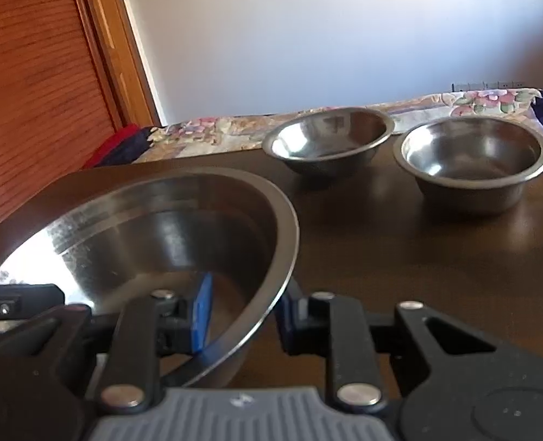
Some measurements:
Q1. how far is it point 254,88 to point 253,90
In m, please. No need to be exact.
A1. ~0.02 m

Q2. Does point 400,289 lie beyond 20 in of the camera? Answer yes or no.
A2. No

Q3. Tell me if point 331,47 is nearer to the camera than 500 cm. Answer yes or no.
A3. Yes

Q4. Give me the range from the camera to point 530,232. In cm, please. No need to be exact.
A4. 25 cm.

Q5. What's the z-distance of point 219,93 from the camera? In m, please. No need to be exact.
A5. 2.36 m from the camera.

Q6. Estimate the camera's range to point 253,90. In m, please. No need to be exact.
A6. I'd say 2.28 m.

